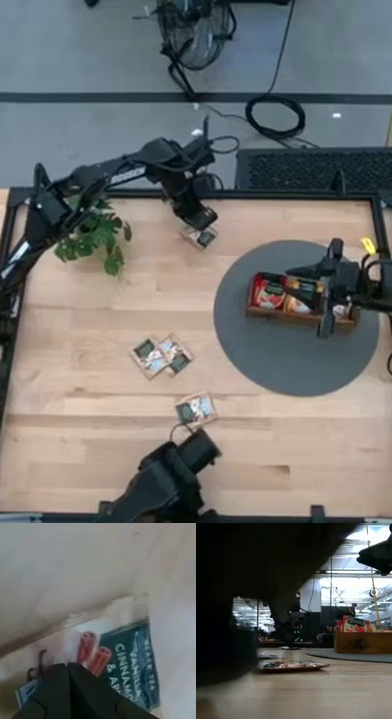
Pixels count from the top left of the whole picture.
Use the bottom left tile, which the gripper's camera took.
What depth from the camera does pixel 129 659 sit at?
0.12m

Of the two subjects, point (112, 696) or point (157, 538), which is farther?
point (157, 538)

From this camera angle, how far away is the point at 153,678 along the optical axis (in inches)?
4.91

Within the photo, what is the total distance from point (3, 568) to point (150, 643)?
68 millimetres

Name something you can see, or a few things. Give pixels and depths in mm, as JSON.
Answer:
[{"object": "lone tea sachet", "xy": [105, 658], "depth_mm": 109}]

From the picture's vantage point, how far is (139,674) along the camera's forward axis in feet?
0.39

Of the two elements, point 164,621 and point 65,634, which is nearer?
point 65,634

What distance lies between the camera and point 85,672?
95mm

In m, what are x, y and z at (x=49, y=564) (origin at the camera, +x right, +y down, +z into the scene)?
(-0.015, -0.018, 0.087)

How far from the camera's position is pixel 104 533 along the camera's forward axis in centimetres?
9.7

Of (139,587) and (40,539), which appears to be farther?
(139,587)

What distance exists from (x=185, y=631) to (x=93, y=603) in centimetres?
5.0

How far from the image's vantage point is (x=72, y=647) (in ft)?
0.33

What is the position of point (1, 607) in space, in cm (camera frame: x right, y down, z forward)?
(-2.9, -0.4, 8.1)

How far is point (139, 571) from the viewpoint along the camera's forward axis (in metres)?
0.11

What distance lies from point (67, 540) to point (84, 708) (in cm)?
5.1

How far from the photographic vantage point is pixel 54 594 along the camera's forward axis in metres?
0.09
